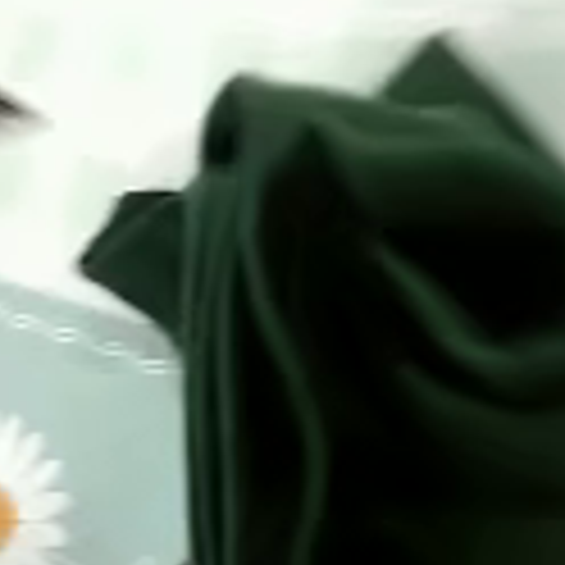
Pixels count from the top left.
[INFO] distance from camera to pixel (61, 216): 581 mm.
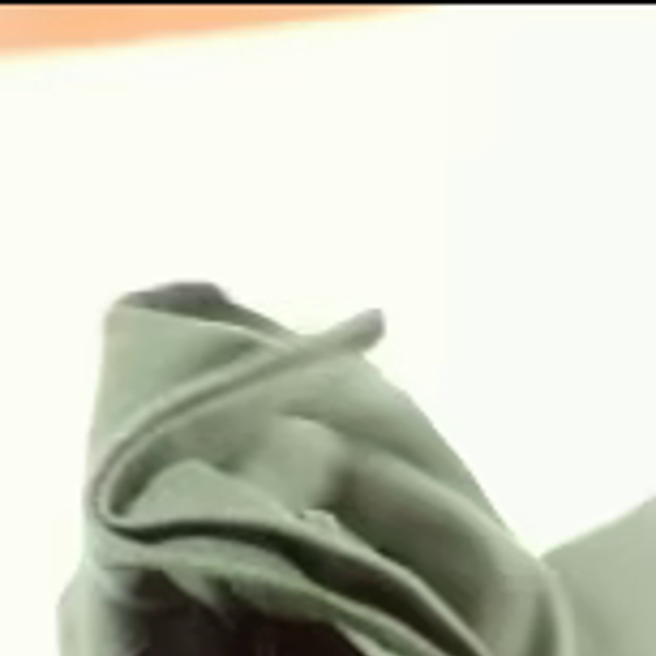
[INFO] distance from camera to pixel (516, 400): 469 mm.
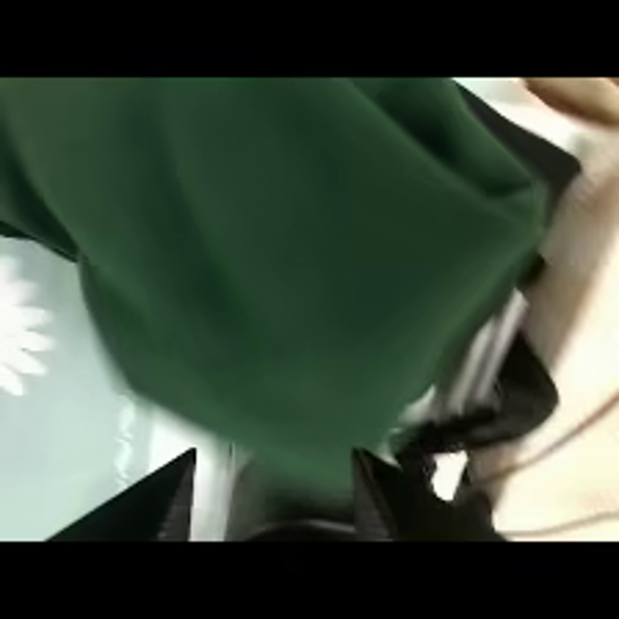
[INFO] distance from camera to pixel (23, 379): 448 mm.
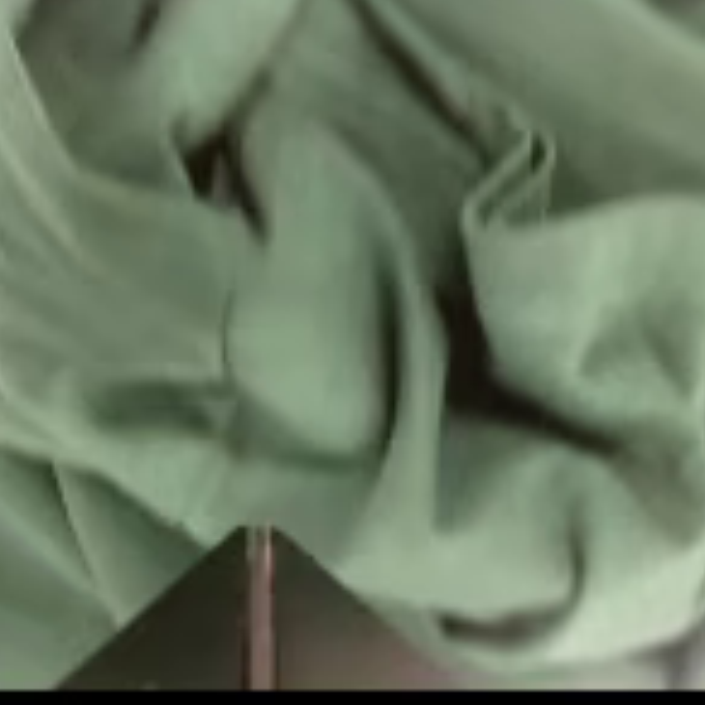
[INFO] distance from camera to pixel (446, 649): 238 mm.
